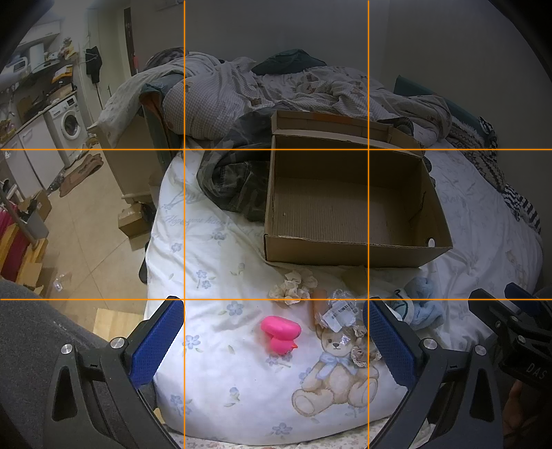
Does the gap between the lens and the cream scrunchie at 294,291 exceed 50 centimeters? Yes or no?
no
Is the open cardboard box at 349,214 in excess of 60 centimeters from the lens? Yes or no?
no
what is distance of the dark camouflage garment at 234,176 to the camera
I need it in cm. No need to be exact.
38
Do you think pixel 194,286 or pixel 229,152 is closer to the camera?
pixel 194,286
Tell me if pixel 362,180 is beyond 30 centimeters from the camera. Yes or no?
yes
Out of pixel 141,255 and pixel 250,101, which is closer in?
pixel 250,101
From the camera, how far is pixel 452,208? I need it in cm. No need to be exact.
41
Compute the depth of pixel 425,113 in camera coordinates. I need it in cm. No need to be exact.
67
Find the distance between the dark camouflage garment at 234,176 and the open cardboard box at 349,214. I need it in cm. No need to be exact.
22
